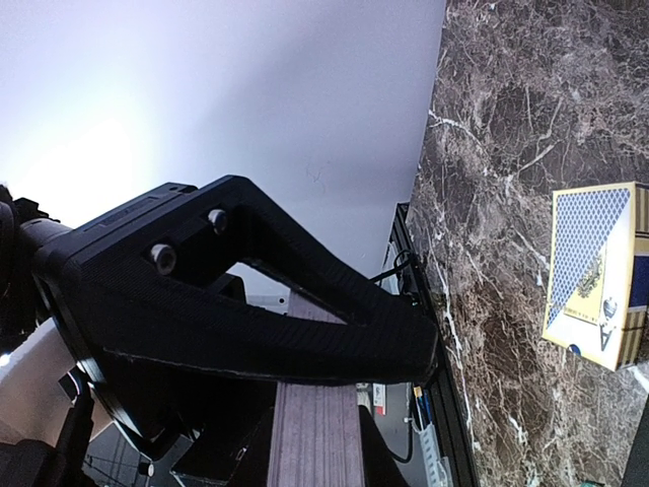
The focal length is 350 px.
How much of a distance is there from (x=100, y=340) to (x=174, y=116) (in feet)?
1.650

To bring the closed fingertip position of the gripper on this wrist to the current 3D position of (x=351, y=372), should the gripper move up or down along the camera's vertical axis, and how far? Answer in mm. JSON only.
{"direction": "up", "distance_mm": 27}

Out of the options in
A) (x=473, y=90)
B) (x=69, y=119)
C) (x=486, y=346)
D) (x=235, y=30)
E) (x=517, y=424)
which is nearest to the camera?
(x=517, y=424)

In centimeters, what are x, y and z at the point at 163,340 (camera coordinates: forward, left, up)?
(6.4, 3.1, -2.0)

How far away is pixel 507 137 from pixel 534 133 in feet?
0.131

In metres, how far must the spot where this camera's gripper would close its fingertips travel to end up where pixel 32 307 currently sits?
0.119

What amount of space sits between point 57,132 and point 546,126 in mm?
694

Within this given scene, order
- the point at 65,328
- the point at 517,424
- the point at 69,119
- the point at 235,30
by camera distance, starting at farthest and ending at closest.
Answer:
the point at 69,119 → the point at 235,30 → the point at 517,424 → the point at 65,328

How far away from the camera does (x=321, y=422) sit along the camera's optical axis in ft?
0.199

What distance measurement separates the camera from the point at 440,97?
395 millimetres

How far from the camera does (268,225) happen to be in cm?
9.6

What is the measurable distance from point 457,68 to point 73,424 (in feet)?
1.414

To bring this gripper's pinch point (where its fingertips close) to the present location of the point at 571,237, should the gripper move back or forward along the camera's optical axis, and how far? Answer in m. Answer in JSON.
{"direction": "forward", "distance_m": 0.063}

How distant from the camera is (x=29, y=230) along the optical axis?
0.421 ft

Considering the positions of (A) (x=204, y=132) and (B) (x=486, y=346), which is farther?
(A) (x=204, y=132)

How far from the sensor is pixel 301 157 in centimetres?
53.3

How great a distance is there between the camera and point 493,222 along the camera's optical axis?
0.920 ft

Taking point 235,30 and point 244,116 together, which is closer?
point 235,30

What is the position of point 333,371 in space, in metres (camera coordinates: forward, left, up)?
(0.065, -0.004, -0.025)

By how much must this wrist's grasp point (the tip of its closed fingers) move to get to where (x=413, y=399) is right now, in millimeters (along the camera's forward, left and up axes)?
(351, -138, -167)

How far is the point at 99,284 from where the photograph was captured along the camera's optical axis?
6.0cm

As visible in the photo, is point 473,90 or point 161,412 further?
point 473,90

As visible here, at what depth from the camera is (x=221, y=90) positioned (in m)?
0.462

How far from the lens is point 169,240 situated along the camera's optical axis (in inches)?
3.00

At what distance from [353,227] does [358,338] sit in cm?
55.9

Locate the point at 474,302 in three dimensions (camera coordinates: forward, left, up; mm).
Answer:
(312, -155, -57)

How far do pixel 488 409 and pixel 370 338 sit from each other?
0.889 ft
